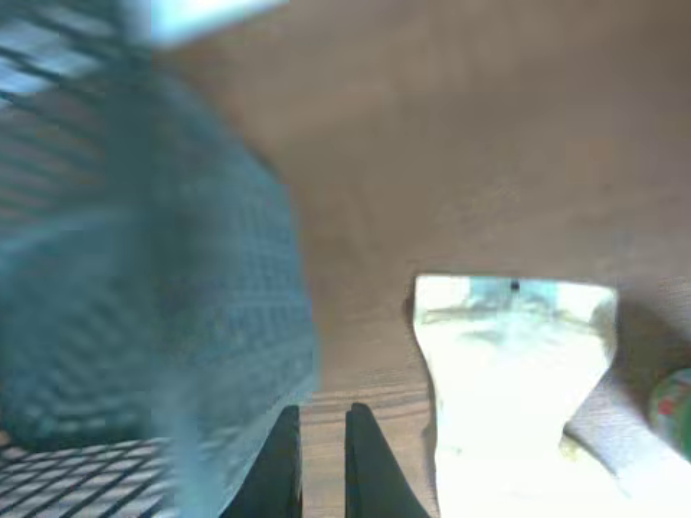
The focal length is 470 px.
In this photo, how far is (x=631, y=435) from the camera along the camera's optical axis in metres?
0.364

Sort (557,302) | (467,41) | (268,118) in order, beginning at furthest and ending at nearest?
(268,118)
(467,41)
(557,302)

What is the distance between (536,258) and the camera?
38.7cm

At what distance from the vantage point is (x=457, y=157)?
1.334 feet

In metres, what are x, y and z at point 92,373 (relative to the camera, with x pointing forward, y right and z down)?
(0.463, -0.256, 0.116)

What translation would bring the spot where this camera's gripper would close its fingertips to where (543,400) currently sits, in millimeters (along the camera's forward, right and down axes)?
(243, 145, 67)

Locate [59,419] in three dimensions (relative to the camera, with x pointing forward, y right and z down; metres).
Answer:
(0.470, -0.295, 0.166)

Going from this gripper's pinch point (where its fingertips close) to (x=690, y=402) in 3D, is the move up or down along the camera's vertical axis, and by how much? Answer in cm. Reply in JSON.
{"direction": "down", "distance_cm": 5.7}

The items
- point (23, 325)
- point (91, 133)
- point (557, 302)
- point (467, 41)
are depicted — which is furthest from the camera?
point (23, 325)

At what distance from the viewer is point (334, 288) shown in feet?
1.409

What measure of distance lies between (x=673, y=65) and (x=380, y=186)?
245 millimetres

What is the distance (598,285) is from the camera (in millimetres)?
374

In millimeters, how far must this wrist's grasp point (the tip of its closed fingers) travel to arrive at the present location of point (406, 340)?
323

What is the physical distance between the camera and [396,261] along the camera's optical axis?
41.6cm

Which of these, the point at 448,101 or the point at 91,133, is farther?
the point at 448,101

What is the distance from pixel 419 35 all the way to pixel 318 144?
0.132 metres

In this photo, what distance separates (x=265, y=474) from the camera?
0.067 meters

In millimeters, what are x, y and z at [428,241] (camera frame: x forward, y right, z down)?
(410, 72, -16)

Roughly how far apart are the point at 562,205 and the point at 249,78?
314 millimetres

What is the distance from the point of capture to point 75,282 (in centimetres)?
47.2

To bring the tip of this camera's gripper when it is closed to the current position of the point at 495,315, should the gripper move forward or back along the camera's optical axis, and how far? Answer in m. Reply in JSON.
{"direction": "forward", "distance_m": 0.273}

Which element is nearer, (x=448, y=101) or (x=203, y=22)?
(x=448, y=101)

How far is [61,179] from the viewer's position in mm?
405

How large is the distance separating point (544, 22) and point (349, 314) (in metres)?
0.300

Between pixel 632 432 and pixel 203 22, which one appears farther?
pixel 203 22

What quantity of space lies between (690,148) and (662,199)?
4.3cm

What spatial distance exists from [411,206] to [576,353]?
17.5 centimetres
